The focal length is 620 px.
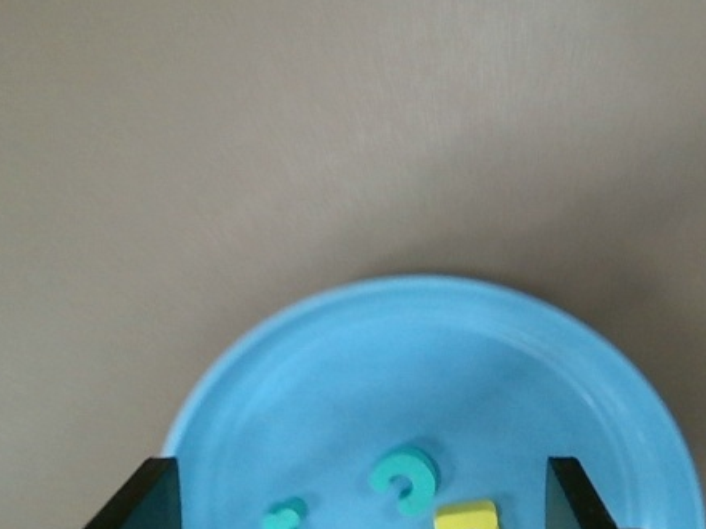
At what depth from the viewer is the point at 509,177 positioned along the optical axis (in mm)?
225

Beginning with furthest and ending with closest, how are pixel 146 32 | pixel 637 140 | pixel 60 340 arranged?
pixel 60 340
pixel 146 32
pixel 637 140

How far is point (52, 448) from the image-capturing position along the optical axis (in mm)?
267

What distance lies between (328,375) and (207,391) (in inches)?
1.73

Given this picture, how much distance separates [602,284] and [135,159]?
0.184m

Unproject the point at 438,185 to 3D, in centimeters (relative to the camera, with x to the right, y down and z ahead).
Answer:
(3.2, -3.0, 23.0)

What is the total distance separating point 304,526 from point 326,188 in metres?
0.133

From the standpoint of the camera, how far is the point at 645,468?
0.218 meters

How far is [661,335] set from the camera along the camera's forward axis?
22.5cm

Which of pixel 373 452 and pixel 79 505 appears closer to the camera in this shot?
pixel 373 452

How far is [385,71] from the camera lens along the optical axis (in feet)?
0.745

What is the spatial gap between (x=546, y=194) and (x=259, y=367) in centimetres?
12.4

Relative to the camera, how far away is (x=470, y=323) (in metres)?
0.227

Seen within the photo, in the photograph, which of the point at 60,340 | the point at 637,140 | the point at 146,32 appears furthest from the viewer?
the point at 60,340

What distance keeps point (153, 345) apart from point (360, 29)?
14.7 centimetres

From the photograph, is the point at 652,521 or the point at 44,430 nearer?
the point at 652,521

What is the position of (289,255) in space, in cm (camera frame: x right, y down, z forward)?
(-2.4, -0.4, 24.2)

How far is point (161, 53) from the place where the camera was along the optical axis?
23.9 cm

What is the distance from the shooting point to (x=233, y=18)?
0.764ft

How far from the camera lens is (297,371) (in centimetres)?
24.0

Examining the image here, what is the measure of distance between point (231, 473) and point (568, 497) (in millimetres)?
156

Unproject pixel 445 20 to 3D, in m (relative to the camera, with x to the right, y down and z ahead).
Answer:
(0.034, -0.090, 0.221)

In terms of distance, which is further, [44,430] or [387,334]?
[44,430]
